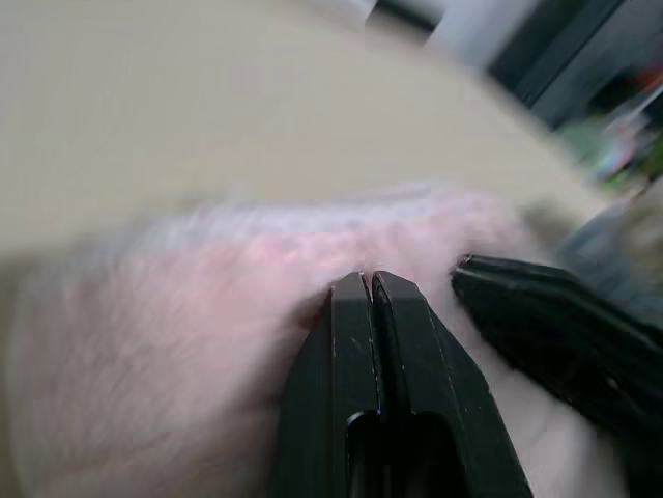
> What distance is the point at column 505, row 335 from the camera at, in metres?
From where the picture was taken, the point at column 505, row 335 is about 0.122 metres away.
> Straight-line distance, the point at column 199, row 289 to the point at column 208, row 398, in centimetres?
The Euclidean distance from the point at column 199, row 289 to the point at column 208, row 398 measures 1.9 centimetres.
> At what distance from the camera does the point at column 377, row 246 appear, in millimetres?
The camera sees the point at column 377, row 246 at a depth of 114 millimetres.
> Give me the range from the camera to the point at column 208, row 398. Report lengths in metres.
The point at column 208, row 398 lies at roughly 0.067 metres from the camera.
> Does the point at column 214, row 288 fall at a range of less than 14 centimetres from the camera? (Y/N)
Y
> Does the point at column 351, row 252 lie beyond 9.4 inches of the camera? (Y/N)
N
